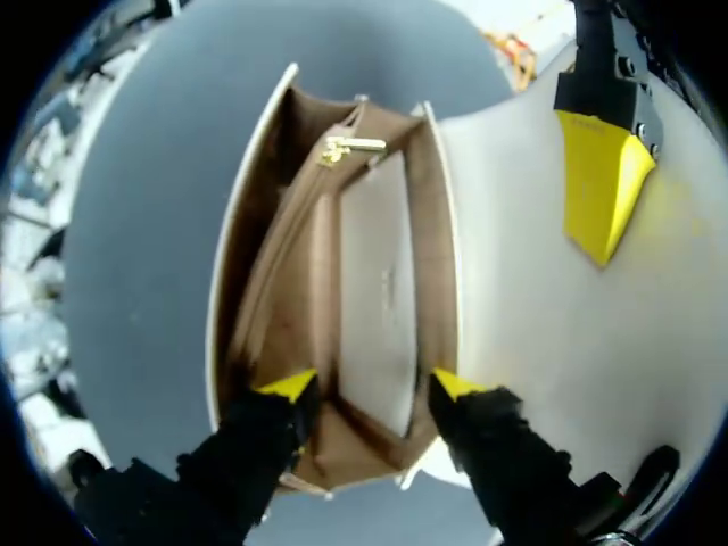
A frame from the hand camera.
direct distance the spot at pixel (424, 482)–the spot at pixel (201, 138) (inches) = 18
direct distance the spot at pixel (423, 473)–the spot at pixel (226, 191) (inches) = 14
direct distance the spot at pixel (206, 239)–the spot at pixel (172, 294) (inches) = 2
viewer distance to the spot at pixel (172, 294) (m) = 0.14
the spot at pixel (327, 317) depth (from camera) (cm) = 18
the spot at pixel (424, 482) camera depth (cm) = 23
